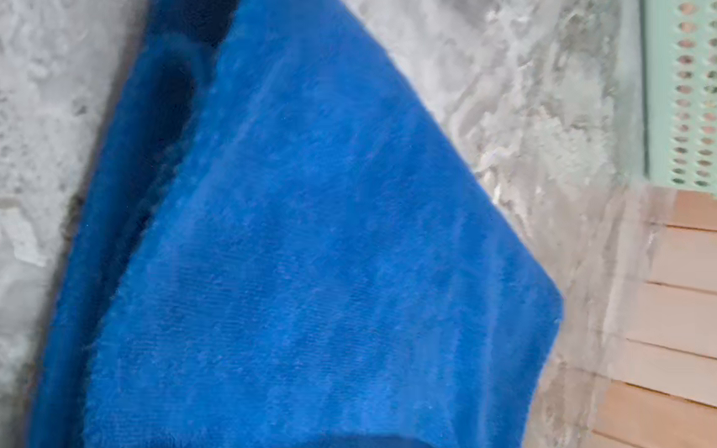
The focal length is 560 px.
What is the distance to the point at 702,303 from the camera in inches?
31.46

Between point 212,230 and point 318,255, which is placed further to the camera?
point 318,255

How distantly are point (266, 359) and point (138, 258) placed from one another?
0.052 meters

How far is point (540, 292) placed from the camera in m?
0.338

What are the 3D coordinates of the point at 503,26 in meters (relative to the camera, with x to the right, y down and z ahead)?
(0.052, -0.070, 0.272)

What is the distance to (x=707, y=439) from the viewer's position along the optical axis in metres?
0.751

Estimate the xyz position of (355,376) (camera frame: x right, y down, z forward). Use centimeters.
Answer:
(-0.1, 4.8, 18.9)

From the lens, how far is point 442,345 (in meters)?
0.246

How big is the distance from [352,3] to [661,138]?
43.0 centimetres

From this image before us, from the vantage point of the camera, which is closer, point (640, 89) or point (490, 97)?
point (490, 97)

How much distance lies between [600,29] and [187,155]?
1.057 ft

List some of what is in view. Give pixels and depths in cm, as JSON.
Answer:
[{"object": "cloth", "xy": [278, 303], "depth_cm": 15.2}]

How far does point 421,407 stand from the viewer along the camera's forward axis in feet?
0.775

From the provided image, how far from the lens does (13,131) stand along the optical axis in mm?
94

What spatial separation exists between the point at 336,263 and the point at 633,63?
354 mm

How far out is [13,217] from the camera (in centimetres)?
9.5

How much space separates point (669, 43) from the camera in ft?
1.506

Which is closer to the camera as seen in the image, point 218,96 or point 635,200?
point 218,96
